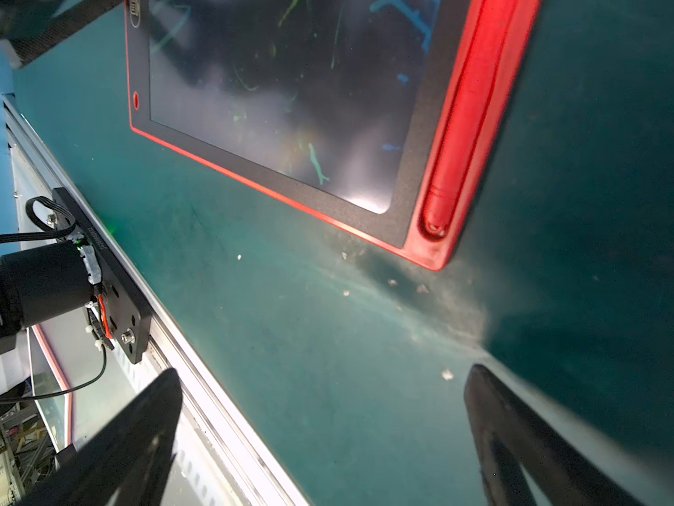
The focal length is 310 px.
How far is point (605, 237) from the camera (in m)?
0.083
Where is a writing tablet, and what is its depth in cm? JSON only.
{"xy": [280, 75], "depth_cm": 13.6}
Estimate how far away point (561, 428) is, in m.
0.097
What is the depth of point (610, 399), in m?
0.089
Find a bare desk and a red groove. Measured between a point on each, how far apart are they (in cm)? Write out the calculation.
Bare desk: pixel (638, 195), depth ≈ 7.8 cm
Red groove: pixel (509, 50), depth ≈ 8.7 cm
Difference across the image ≈ 4.7 cm
Depth difference = 8.7 − 7.8 = 0.9 cm
Distance = √(difference across the image² + depth difference²) = √(4.7² + 0.9²) = 4.8 cm
